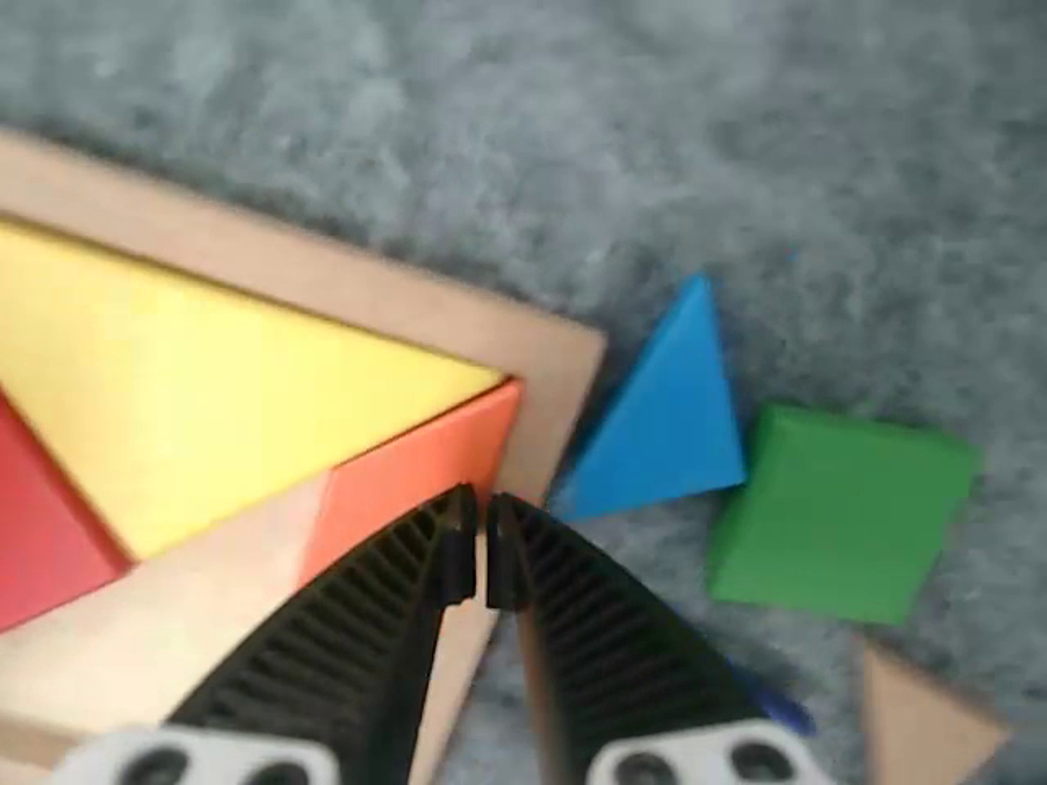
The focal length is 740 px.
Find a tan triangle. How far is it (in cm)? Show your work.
Position in the image: (921, 715)
Opposite edges: (862, 713), (985, 713)
Size in pixels = 985 − 862 = 123 px
Real size ≈ 2.2 cm
Distance = focal length × real size / size in pixels = 740 × 2.2 / 123 = 13.2 cm
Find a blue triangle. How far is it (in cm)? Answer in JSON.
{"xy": [663, 417], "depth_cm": 11.7}
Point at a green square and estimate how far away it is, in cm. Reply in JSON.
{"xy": [843, 511], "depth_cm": 12.1}
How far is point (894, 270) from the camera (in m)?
0.12
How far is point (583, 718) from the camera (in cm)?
8.0
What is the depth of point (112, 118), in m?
0.11
